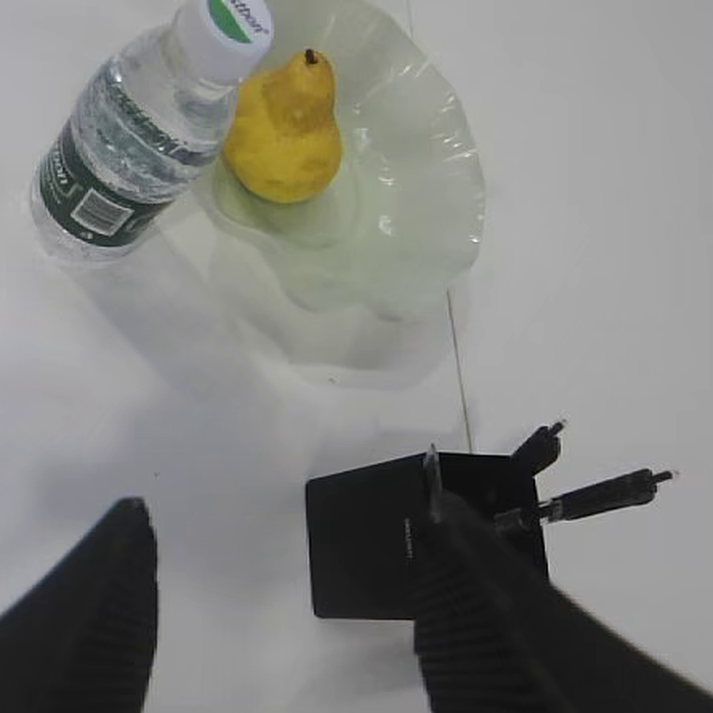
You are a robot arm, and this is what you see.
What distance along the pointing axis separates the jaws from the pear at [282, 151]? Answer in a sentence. Only counting the approach direction, the pear at [282, 151] is forward of the fingertip plane by 34.8 cm.
